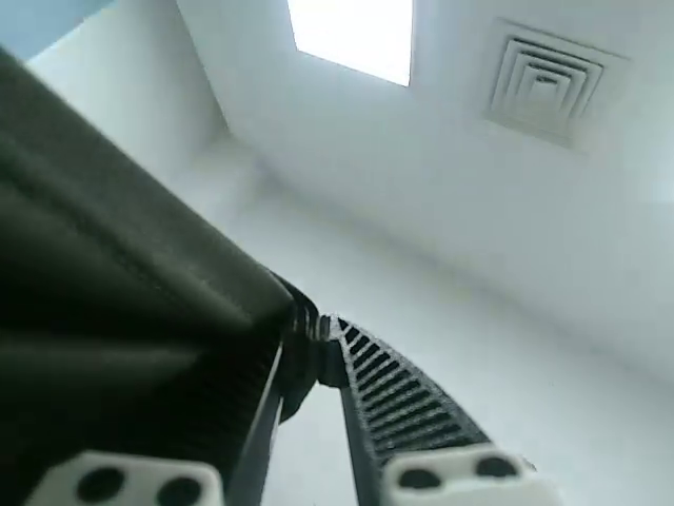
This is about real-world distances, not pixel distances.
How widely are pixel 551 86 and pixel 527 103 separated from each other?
5.5 cm

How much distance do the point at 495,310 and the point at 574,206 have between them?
492mm

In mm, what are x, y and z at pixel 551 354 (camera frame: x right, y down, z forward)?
(527, 260, 1226)

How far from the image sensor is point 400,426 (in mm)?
90

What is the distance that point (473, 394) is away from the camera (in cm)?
121.3

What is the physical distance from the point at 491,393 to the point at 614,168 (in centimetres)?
66.3

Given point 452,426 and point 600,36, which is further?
point 600,36

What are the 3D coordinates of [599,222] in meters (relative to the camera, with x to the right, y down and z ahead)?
(0.469, -0.057, 0.883)

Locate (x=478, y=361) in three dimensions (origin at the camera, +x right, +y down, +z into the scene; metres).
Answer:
(0.347, 0.283, 1.251)

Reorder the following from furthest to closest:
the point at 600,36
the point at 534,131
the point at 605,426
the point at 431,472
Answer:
1. the point at 605,426
2. the point at 534,131
3. the point at 600,36
4. the point at 431,472

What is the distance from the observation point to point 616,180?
0.783 metres

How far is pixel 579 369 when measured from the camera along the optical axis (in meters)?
1.199

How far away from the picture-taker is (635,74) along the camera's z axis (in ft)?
2.065

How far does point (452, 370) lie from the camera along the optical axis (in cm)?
125.1

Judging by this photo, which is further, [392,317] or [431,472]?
[392,317]

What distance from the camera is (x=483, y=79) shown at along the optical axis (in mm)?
779

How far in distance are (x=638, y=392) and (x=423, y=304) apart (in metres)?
0.560

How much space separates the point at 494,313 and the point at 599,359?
27.4 cm

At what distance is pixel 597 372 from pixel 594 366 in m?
0.017

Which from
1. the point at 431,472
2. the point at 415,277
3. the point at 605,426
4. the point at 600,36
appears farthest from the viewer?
the point at 415,277

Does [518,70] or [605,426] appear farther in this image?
[605,426]

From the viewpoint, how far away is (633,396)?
114.5 cm

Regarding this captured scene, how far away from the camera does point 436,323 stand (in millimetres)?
1323
